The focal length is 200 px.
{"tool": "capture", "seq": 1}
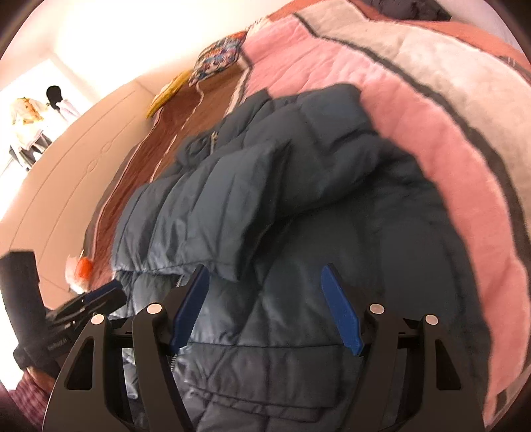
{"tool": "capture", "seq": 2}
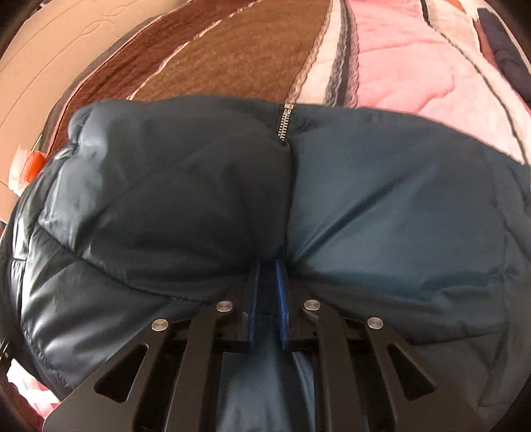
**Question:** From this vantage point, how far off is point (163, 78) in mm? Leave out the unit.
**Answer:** 252

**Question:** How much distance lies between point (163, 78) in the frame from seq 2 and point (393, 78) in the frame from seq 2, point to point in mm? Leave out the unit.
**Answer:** 343

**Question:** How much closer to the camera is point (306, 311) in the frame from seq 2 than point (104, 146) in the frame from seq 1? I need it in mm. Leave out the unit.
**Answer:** 833

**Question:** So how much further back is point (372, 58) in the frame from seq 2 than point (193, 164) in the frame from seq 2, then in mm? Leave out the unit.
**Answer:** 102

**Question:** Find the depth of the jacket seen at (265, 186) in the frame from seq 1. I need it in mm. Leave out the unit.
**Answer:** 151

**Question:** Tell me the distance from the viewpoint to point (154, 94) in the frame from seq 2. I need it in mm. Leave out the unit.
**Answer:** 235

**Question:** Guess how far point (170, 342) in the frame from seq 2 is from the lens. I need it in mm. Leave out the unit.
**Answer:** 60

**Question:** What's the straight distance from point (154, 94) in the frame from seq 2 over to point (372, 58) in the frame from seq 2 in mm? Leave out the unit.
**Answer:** 320

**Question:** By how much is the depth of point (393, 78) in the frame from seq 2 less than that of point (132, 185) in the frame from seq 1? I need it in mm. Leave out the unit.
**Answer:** 520

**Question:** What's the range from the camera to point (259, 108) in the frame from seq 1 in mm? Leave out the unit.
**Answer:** 325

